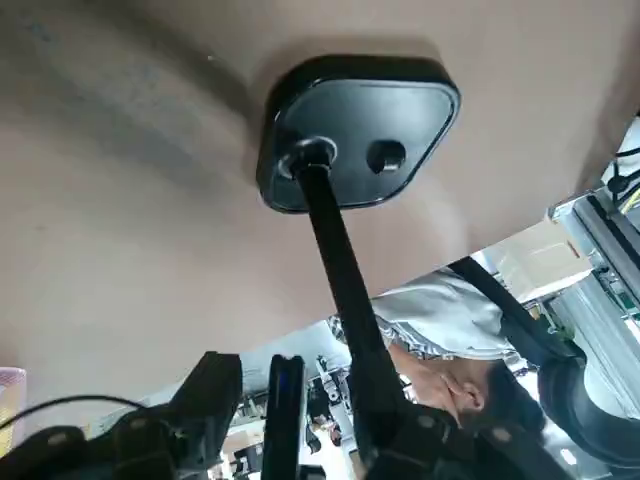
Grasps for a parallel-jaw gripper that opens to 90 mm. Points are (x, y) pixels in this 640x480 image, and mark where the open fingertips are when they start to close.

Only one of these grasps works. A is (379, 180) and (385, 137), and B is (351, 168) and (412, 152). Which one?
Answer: A

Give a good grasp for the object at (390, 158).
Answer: [[379, 133], [395, 178]]

